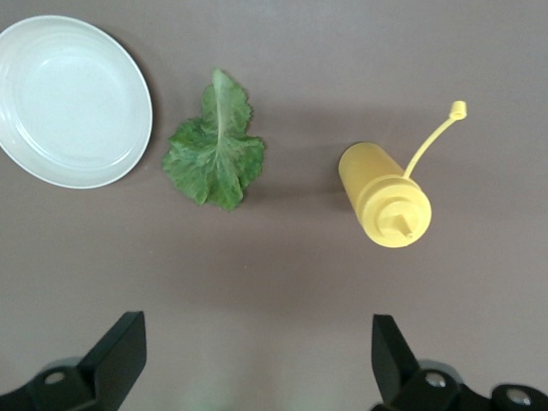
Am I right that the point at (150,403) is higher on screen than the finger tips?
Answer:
no
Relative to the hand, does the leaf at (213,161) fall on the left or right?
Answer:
left
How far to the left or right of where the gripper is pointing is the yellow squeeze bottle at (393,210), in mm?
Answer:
right 102
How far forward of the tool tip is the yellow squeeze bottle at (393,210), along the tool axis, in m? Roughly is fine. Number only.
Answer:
0.17
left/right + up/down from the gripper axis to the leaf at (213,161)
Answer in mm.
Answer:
left 78, up 50
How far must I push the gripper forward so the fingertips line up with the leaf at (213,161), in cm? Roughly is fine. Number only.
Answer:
32
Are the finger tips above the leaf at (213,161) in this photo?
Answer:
no
